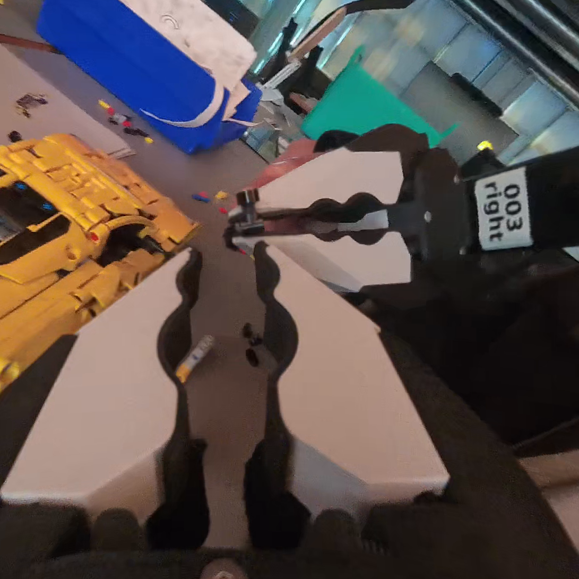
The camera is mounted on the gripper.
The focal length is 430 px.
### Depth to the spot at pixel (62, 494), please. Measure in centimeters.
5.9 centimeters

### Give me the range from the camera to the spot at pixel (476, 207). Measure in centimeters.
25.1 centimeters

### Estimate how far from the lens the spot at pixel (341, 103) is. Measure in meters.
1.439 meters

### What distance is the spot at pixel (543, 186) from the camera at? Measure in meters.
0.218 meters

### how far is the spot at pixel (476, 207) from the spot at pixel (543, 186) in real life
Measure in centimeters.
3.7 centimeters

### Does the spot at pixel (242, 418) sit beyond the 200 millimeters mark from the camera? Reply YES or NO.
YES

